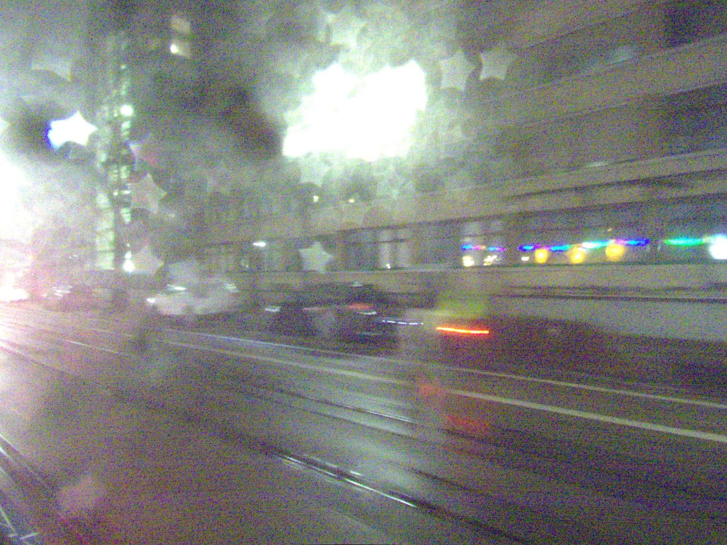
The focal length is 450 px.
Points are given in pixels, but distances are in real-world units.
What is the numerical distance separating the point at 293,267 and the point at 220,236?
9.13 metres

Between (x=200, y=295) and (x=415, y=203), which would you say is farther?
(x=415, y=203)

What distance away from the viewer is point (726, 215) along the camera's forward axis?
17.5 meters

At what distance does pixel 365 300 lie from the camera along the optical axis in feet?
35.9

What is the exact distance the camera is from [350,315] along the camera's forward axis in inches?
432

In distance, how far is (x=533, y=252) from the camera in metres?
22.4

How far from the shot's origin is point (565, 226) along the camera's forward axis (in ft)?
70.2

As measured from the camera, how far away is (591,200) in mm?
20149

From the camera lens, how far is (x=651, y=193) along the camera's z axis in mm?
18725

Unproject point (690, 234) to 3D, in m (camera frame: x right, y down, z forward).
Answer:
(12.97, -1.48, 18.33)

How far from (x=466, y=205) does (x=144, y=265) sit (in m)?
27.7

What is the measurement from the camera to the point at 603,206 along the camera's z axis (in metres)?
20.1

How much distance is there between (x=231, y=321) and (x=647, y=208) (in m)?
17.1

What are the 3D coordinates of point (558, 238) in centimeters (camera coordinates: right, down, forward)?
(920, -159, 2163)

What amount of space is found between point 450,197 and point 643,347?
676 inches

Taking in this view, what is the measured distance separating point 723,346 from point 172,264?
36.2 meters

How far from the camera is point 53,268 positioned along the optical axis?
67750 millimetres

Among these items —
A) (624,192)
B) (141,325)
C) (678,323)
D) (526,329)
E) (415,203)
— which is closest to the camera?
(526,329)

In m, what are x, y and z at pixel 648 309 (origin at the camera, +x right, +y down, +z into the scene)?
(6.86, 0.87, 11.11)

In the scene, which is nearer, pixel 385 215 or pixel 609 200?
pixel 609 200

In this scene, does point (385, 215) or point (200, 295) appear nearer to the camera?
point (200, 295)

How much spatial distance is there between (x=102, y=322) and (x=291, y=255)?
16.7m

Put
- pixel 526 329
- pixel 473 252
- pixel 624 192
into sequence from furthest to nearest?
pixel 473 252 > pixel 624 192 > pixel 526 329
